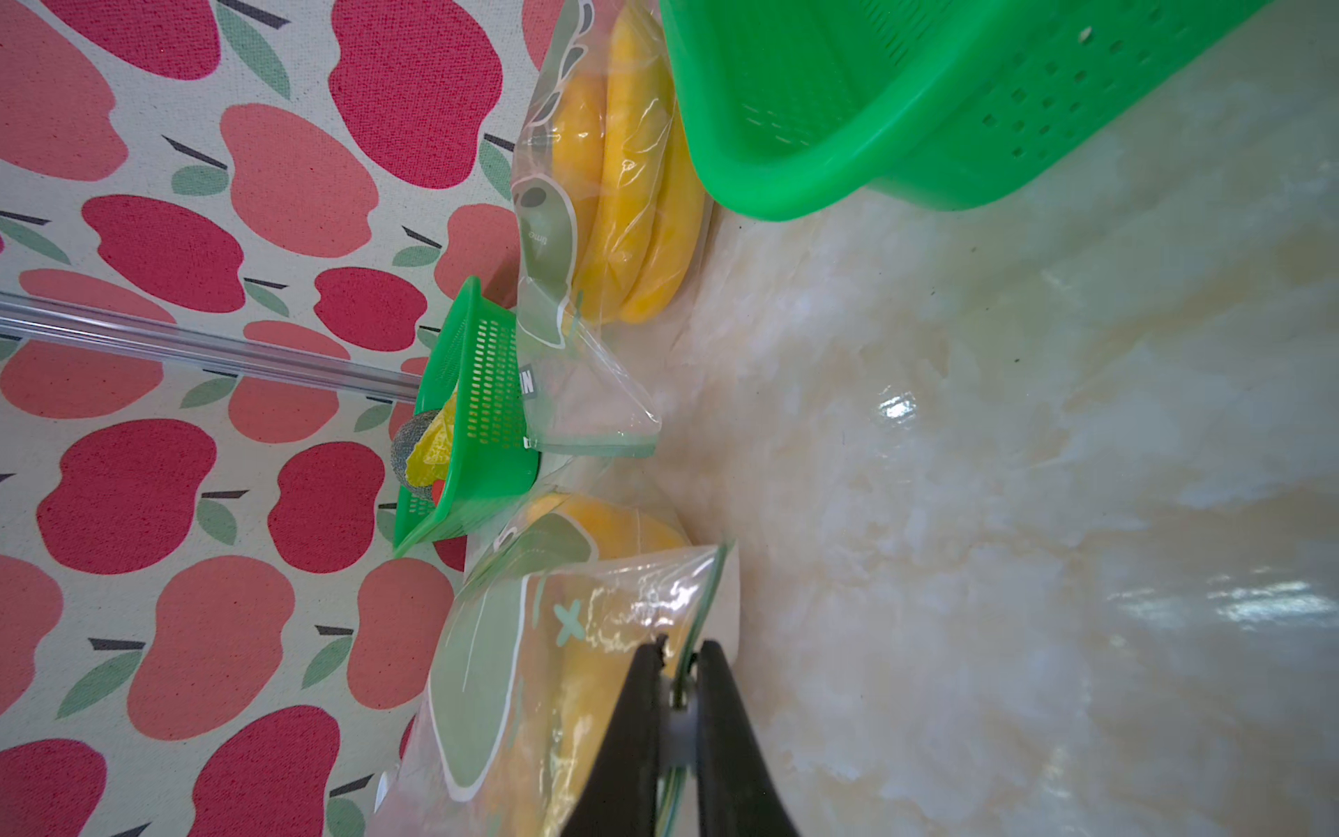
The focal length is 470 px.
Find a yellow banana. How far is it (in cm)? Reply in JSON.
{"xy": [639, 68], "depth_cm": 26.7}
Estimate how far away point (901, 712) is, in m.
0.169
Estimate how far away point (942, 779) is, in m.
0.155
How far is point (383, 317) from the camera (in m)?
0.687
